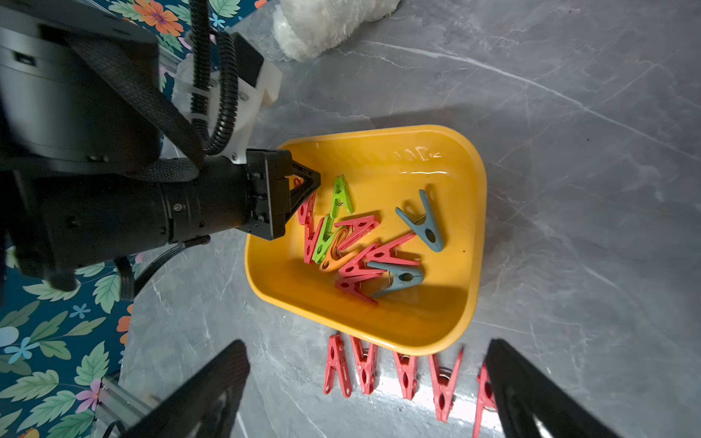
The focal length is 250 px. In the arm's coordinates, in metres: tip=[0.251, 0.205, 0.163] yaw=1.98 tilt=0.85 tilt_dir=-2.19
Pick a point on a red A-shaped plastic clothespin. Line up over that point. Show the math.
Red A-shaped plastic clothespin: pixel (444, 384)
Going straight down, the gripper lands at: (443, 311)
Error right in the image: about -0.005 m
Error up in the image: about -0.056 m
Image right, in the arm's axes = (cos(yaw), sin(yaw)) = (cos(1.98), sin(1.98)) = (-0.398, 0.917)
Image up, in the arm's axes = (-sin(yaw), cos(yaw)) = (-0.917, -0.398)
Move = error right * image right + error up * image up = -0.005 * (-0.398, 0.917) + (-0.056) * (-0.917, -0.398) = (0.053, 0.018) m
Goal = tip + move = (0.251, 0.205) + (0.053, 0.018) = (0.304, 0.223) m
Distance to move = sqrt(0.053^2 + 0.018^2) = 0.056 m
Lined up before the move (within 0.02 m)? 0.056 >= 0.02, so no
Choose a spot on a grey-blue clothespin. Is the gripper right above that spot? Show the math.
Grey-blue clothespin: pixel (427, 230)
Going straight down, the gripper lands at: (443, 311)
Error right in the image: about -0.010 m
Error up in the image: about 0.068 m
Image right, in the arm's axes = (cos(yaw), sin(yaw)) = (cos(1.98), sin(1.98)) = (-0.398, 0.917)
Image up, in the arm's axes = (-sin(yaw), cos(yaw)) = (-0.917, -0.398)
Move = error right * image right + error up * image up = -0.010 * (-0.398, 0.917) + 0.068 * (-0.917, -0.398) = (-0.058, -0.036) m
Goal = tip + move = (0.251, 0.205) + (-0.058, -0.036) = (0.193, 0.169) m
Distance to move = sqrt((-0.058)^2 + (-0.036)^2) = 0.068 m
Lined up (within 0.02 m)? 0.068 >= 0.02, so no
